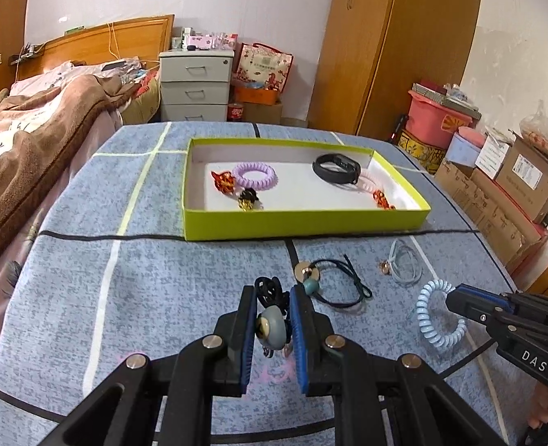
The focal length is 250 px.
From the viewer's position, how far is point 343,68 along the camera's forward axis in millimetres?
1164

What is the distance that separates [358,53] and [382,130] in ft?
1.35

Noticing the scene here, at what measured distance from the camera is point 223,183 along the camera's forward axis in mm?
258

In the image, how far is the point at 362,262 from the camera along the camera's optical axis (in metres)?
0.22

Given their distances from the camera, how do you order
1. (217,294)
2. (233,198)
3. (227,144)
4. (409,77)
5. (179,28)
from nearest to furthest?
(217,294)
(233,198)
(227,144)
(409,77)
(179,28)

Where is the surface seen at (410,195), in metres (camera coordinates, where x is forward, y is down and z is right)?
(0.297, -0.037, 0.180)

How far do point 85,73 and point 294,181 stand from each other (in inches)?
61.65

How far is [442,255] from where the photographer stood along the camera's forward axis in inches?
9.88

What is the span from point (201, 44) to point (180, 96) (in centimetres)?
41.5

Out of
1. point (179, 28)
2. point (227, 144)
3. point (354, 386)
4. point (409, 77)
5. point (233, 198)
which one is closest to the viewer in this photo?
point (354, 386)

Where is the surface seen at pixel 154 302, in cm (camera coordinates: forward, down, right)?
(16.0, 5.7, -8.6)

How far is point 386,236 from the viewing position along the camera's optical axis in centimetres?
25.8

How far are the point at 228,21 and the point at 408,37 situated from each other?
3.762ft

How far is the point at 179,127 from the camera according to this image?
388mm

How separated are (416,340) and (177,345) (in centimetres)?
18.2

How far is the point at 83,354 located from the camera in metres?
0.11

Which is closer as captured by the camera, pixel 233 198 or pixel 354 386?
pixel 354 386

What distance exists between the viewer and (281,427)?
10.8cm

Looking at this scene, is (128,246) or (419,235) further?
(419,235)

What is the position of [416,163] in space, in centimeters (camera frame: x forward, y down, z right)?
(44.7, -12.2, 29.1)

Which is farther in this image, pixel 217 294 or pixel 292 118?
pixel 292 118

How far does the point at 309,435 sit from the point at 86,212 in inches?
10.76

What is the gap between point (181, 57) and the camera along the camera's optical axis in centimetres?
101.3
